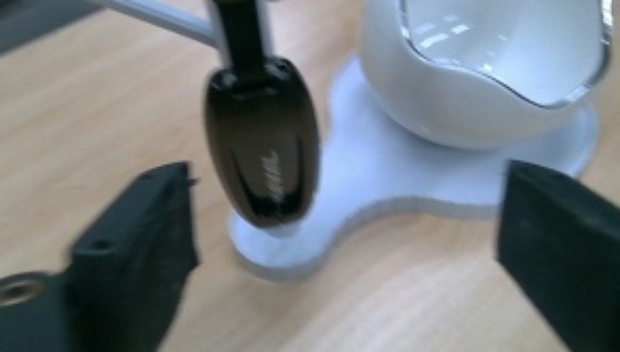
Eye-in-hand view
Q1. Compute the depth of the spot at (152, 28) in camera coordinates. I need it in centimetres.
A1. That's 40.2 centimetres.

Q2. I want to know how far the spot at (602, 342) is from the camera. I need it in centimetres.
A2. About 7.4 centimetres from the camera.

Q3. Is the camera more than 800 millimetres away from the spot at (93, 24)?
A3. nope

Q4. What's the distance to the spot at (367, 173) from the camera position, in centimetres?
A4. Roughly 27.1 centimetres from the viewpoint.

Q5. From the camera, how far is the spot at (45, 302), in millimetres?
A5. About 61 millimetres.

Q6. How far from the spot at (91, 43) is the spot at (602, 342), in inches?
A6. approx 16.7 inches

